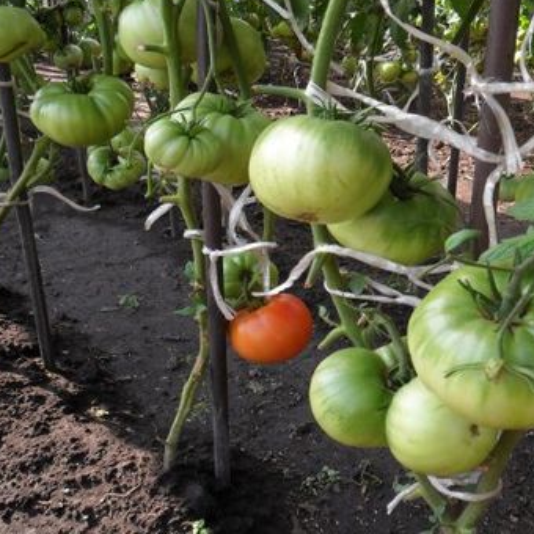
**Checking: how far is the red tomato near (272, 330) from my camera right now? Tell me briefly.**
It's about 79.3 centimeters away.

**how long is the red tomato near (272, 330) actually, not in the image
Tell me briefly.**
I'd put the red tomato near (272, 330) at 6.8 centimeters.

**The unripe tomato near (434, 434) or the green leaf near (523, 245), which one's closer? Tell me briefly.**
I'd say the green leaf.

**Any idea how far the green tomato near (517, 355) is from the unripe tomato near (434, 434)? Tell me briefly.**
About 9.7 centimeters apart.

